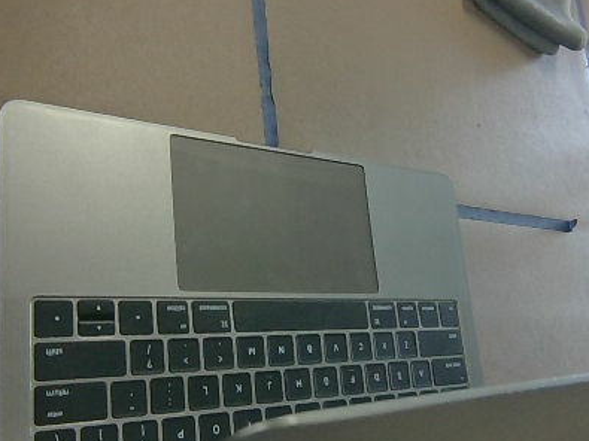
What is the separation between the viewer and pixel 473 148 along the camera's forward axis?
54.4 cm

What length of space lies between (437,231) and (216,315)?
0.614 feet

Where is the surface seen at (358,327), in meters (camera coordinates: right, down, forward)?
(0.039, 0.065, 0.419)

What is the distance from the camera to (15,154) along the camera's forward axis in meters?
0.33

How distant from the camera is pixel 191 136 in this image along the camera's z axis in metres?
0.39

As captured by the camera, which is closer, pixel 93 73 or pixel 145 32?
pixel 93 73

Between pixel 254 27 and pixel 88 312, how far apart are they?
0.703 feet

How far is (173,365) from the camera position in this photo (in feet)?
1.14

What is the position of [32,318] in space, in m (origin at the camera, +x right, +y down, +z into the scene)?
(-0.117, 0.044, 0.316)

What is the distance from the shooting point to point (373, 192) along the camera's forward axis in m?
0.46

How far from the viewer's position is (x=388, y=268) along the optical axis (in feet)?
1.47

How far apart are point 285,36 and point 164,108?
4.37 inches

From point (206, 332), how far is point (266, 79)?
169mm

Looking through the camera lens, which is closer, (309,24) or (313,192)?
(313,192)

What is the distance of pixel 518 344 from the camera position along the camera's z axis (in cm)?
51.1

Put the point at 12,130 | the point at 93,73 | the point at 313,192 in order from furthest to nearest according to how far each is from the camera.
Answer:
the point at 313,192
the point at 93,73
the point at 12,130

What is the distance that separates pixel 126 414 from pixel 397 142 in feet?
0.89

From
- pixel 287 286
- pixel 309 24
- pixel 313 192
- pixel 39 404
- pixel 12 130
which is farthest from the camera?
pixel 309 24

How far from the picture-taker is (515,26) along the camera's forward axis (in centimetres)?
61.3

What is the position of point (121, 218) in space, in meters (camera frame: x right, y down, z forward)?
(-0.087, -0.001, 0.353)

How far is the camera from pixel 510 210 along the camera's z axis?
0.55m

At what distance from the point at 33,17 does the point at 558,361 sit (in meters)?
0.44

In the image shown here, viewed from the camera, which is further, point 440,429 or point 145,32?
point 145,32
